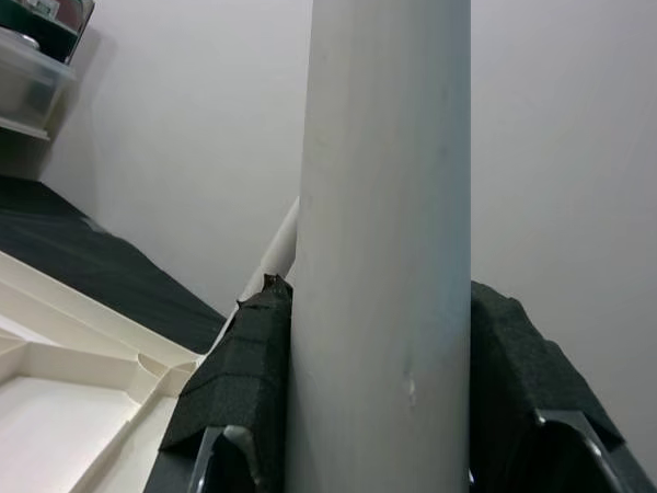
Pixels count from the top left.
Can you tell how far the point at pixel [380, 261] is from the camera? -> About 0.068 metres
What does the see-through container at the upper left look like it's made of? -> It looks like it's made of clear plastic.
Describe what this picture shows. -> A smooth, light grey cylinder stands upright between two black padded gripper fingers, with a plain pale wall behind it and a cream-coloured tray-like object at the lower left.
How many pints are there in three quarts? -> Six pints
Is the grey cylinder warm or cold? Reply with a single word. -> Unknown
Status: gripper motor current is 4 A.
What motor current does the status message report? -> The reported gripper motor current is 4 A.
